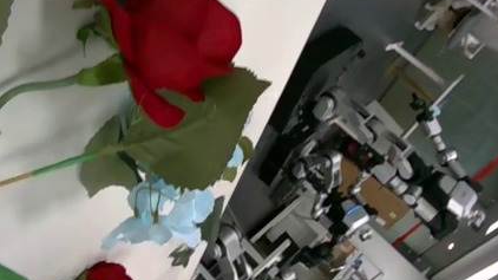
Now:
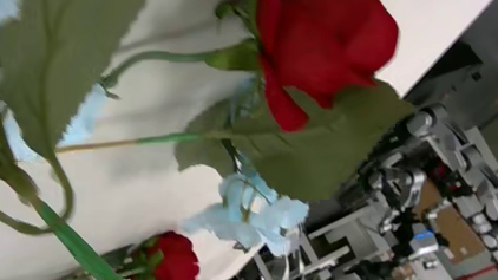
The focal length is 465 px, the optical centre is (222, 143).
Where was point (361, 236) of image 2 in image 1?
[300, 227]
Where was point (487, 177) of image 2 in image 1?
[394, 142]
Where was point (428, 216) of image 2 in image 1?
[354, 191]
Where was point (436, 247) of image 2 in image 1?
[367, 218]
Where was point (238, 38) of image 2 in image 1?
[105, 56]
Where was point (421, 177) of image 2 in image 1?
[338, 157]
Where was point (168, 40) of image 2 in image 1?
[38, 71]
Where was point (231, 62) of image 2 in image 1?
[99, 76]
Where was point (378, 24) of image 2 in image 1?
[219, 18]
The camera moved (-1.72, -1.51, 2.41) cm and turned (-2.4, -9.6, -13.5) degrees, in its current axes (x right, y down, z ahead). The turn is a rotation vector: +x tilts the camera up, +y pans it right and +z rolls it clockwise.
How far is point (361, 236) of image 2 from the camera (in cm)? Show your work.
In image 1: (300, 227)
Lens distortion: small
Corrected for the turn = (300, 227) rotated by (2.4, 9.6, 13.5) degrees = (361, 236)
Shift in x = 361 - 361 = 0 px, too small to triangulate
Estimated depth ≈ 615.5 cm
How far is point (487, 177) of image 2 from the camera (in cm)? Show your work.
In image 1: (394, 142)
Lens distortion: small
Corrected for the turn = (394, 142) rotated by (2.4, 9.6, 13.5) degrees = (486, 175)
Shift in y = 175 - 177 = -2 px, too small to triangulate
Estimated depth ≈ 275.2 cm
